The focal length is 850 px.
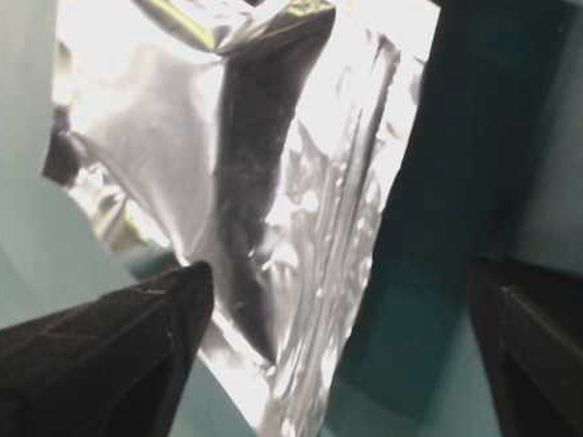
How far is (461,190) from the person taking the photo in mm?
172

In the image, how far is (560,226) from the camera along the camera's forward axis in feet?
0.501

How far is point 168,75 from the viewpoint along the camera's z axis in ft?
0.778

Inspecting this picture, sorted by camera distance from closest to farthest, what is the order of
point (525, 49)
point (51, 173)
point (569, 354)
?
point (569, 354)
point (525, 49)
point (51, 173)

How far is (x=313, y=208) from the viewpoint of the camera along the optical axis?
198 millimetres

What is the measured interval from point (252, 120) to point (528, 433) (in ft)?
0.366

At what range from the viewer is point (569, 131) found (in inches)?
5.88

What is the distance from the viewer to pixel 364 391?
204 millimetres

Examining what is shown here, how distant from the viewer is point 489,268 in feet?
0.497

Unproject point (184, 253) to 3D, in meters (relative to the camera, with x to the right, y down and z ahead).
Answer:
(-0.030, 0.010, 0.239)

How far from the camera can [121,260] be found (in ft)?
1.028

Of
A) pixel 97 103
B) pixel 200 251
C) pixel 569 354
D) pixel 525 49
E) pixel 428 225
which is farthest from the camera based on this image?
pixel 97 103

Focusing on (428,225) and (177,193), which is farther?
(177,193)

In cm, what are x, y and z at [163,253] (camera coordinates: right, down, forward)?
(-4.0, 1.1, 26.6)

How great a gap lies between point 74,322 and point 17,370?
0.020 meters

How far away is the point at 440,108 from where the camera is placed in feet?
0.574

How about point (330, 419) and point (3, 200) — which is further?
point (3, 200)

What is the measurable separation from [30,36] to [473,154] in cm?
25.9

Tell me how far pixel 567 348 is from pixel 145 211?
17.1cm

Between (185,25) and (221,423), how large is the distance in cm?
12.0

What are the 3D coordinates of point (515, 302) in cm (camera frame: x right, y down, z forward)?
(3.6, 1.3, 13.4)

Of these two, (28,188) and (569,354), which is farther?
(28,188)
